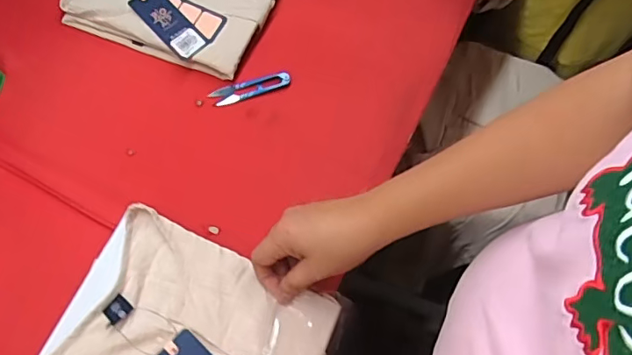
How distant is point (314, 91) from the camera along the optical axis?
669 mm

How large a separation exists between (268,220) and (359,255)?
15.1 centimetres

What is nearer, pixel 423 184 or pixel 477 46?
pixel 423 184

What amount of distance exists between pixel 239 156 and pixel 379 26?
28.7cm

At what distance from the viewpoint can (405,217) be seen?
46.4 cm

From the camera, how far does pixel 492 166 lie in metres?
0.44

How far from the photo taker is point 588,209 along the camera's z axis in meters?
0.28

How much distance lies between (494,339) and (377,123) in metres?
0.37

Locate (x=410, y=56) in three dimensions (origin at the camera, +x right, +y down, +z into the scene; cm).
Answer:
(12.8, -16.6, 72.9)

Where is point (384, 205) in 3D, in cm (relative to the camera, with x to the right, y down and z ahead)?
(6.1, 2.5, 46.8)

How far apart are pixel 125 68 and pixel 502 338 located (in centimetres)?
53.9

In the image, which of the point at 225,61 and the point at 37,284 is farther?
the point at 225,61

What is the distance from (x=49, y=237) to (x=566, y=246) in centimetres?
52.3

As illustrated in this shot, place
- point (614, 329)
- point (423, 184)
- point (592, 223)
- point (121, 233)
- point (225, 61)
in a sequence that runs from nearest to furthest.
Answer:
point (614, 329)
point (592, 223)
point (423, 184)
point (121, 233)
point (225, 61)

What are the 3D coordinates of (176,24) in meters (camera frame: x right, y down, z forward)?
(-0.179, -0.197, 0.653)

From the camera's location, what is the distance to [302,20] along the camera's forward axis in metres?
0.71

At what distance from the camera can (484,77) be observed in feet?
3.14

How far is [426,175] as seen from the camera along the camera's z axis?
0.46 metres

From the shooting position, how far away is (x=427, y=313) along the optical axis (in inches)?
51.95

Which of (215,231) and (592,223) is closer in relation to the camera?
(592,223)

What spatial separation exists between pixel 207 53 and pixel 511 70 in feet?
1.94

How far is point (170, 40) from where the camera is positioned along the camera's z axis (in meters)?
0.64

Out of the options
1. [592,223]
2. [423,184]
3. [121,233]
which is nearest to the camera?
[592,223]
